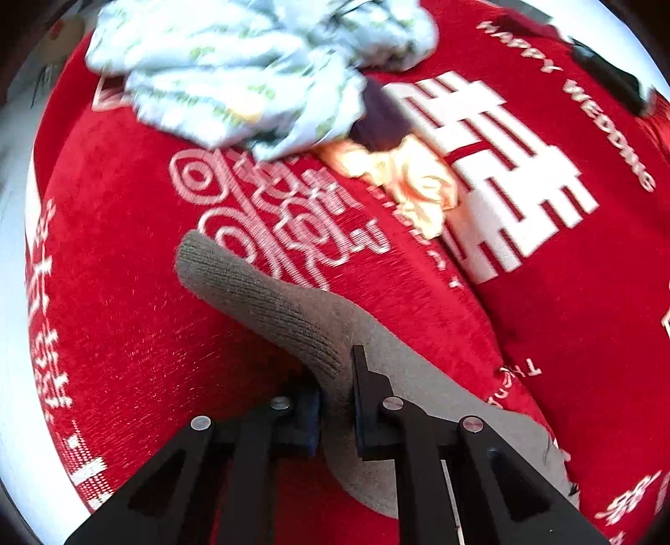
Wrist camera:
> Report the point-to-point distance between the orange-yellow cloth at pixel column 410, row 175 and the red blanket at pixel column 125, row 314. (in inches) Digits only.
14.4
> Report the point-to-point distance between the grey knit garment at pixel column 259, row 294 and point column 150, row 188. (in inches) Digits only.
6.3
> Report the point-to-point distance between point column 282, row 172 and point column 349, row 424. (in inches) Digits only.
9.0
